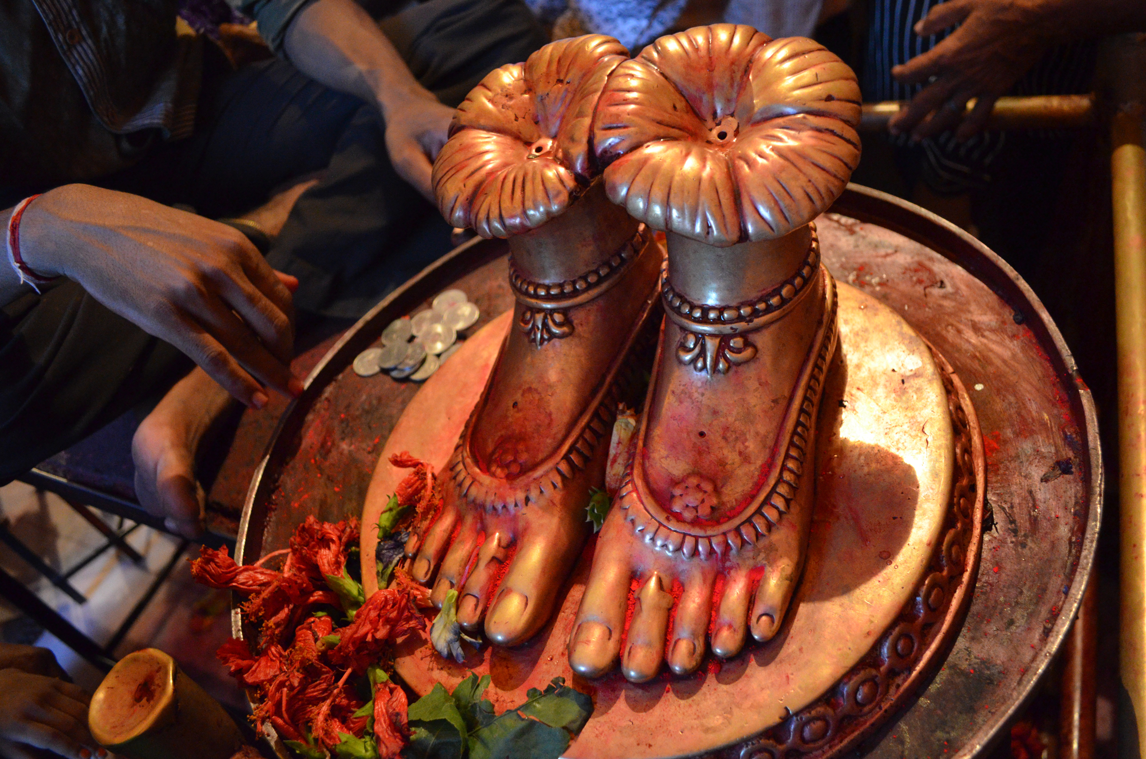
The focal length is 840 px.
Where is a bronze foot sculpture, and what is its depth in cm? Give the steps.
Location: (720, 341)
Endpoints: (688, 671), (752, 29)
Span in the image = √((752 − 688)² + (671 − 29)²) = 645 px
Actual span ≈ 33.0 cm
Depth = focal length × actual span ÷ span in the image = 840 × 33.0 ÷ 645 = 43.0 cm
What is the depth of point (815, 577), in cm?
44.3
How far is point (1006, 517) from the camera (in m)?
0.48
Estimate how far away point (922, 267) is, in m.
0.62
